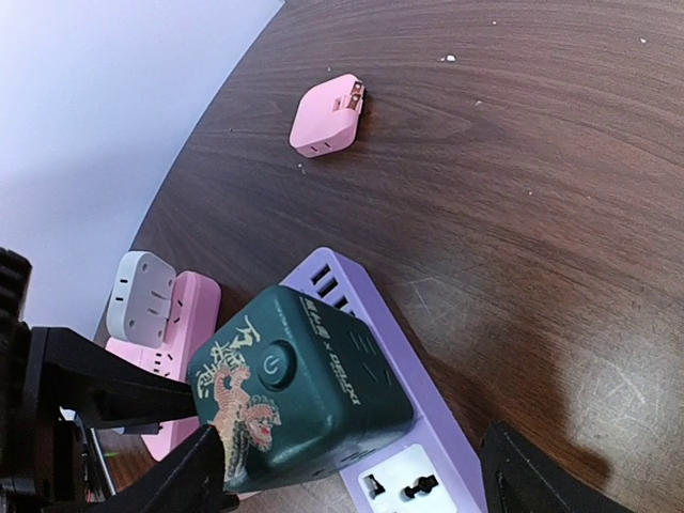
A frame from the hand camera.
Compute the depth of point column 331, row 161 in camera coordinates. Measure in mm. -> 260 millimeters from the camera.
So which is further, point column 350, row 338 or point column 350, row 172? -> Point column 350, row 172 is further.
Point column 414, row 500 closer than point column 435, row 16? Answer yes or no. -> yes
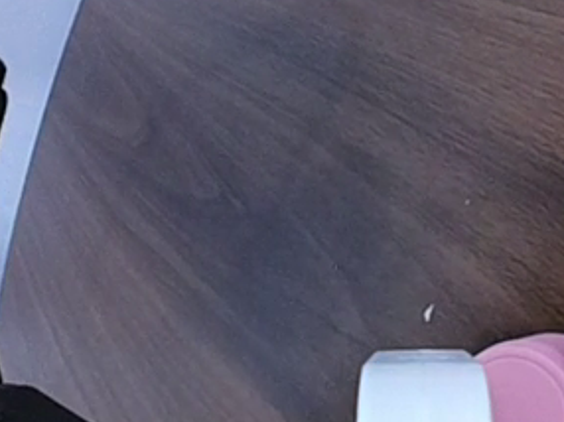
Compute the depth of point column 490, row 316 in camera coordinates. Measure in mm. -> 159 millimeters from the camera.
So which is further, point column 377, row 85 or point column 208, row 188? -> Point column 208, row 188 is further.
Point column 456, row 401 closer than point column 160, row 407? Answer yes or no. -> yes
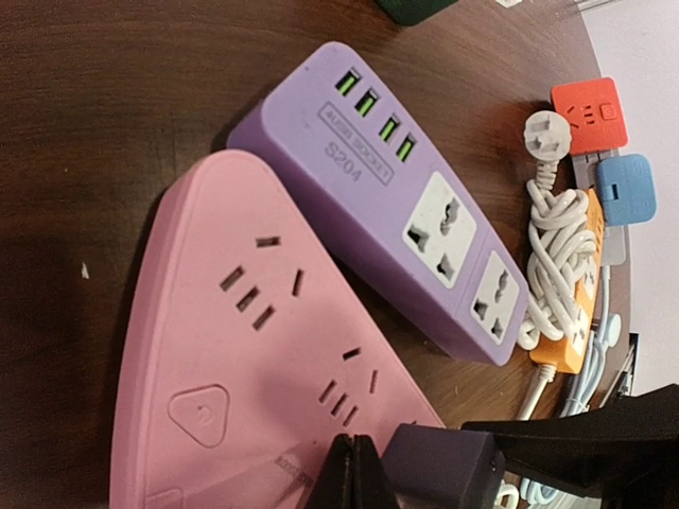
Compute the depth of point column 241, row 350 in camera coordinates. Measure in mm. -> 80 millimeters from the camera.
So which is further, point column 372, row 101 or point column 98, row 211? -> Point column 372, row 101 is further.
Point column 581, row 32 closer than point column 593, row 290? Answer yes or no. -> no
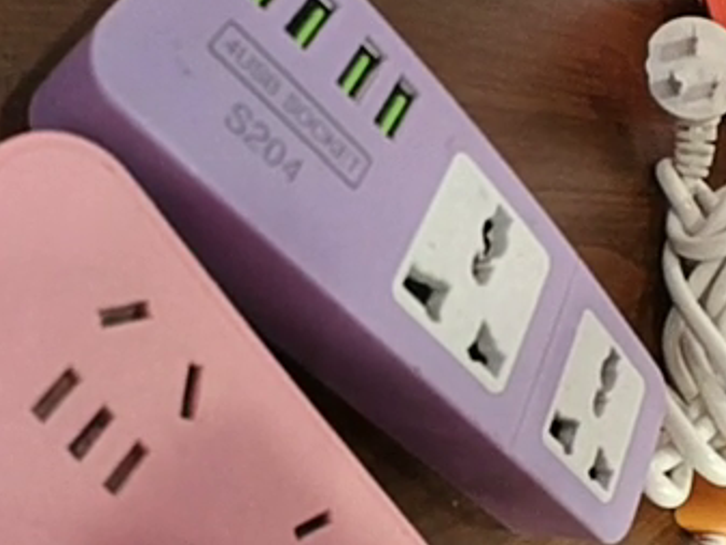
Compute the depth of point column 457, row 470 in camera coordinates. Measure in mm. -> 148 millimeters from the camera.
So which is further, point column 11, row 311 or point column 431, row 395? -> Point column 431, row 395 is further.
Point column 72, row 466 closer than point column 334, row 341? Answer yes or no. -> yes
